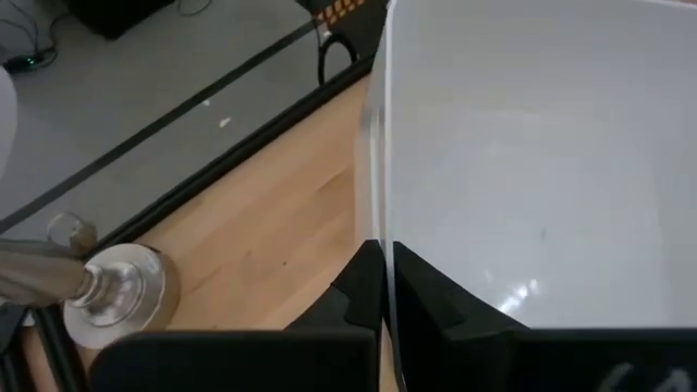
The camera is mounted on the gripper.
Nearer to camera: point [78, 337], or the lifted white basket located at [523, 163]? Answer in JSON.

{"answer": "lifted white basket located at [523, 163]"}

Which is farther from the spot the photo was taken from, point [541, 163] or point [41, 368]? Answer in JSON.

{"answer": "point [41, 368]"}

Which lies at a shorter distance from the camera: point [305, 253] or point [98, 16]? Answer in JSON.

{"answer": "point [305, 253]"}

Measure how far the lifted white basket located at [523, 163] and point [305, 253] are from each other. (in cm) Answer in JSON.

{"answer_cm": 31.9}

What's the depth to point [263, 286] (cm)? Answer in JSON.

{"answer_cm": 44.0}

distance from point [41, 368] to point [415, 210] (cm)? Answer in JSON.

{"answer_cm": 49.8}

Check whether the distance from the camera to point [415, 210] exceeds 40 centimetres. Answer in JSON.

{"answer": false}

